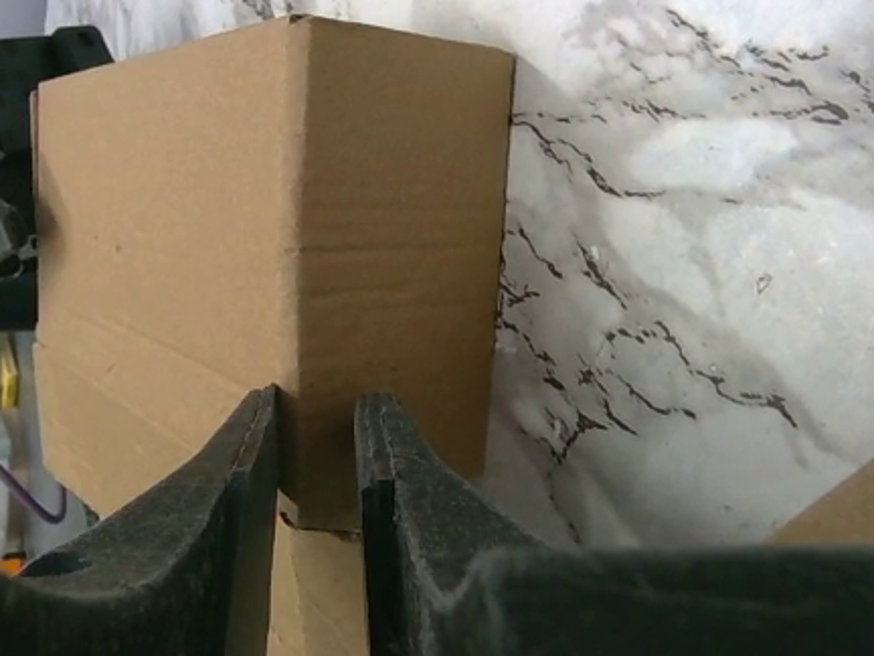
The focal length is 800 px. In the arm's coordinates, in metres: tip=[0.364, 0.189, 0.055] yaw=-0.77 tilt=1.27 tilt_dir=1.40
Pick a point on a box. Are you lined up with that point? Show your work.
Box: pixel (276, 195)
Spot straight below the gripper: (332, 402)
Gap right in the image ≈ 0.002 m
Gap up in the image ≈ 0.038 m
Image right, in the arm's axes = (cos(yaw), sin(yaw)) = (cos(-0.77), sin(-0.77)) = (0.718, -0.696)
Image up, in the arm's axes = (-sin(yaw), cos(yaw)) = (0.696, 0.718)
Move = gap right × image right + gap up × image up = 0.002 × (0.718, -0.696) + 0.038 × (0.696, 0.718) = (0.028, 0.026) m
New position = tip + move = (0.364, 0.189) + (0.028, 0.026) = (0.392, 0.215) m
Length of the move = √(0.028² + 0.026²) = 0.038 m
Lined up (within 0.02 m)? 0.038 ≥ 0.02, so no
